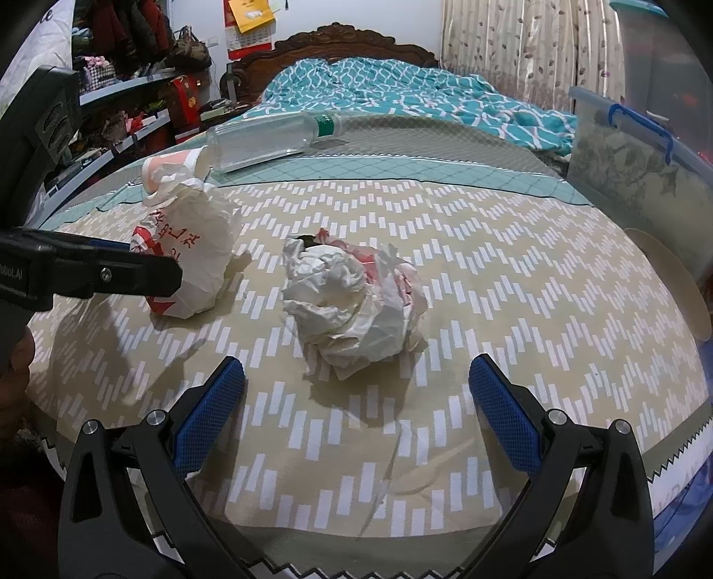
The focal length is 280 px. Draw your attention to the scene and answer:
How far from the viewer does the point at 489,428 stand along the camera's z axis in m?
0.095

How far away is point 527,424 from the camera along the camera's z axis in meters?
0.061

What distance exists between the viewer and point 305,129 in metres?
0.324

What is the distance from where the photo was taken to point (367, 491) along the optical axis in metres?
0.080

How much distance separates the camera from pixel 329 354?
0.097m

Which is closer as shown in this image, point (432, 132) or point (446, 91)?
point (432, 132)

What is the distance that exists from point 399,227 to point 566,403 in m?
0.160

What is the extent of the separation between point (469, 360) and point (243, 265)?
14.5 cm

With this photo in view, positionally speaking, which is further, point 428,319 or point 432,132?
point 432,132

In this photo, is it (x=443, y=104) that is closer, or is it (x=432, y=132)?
(x=432, y=132)

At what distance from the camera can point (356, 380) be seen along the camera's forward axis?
0.375 ft

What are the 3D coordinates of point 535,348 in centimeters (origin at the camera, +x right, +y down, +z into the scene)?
(9.6, 3.3, 12.1)

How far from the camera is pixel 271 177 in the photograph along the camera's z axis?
280 mm

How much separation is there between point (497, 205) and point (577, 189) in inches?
17.90

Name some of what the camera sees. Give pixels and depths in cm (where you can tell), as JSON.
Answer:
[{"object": "teal blanket", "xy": [401, 93]}, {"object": "beige zigzag cover", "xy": [512, 311], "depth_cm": 13.9}, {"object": "clear plastic bottle", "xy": [267, 138]}, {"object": "crumpled white paper wad", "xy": [351, 303], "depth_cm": 8.8}]

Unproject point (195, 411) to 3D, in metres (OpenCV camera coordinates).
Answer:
(-0.051, 0.040, 0.070)

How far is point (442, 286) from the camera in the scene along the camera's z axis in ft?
0.506
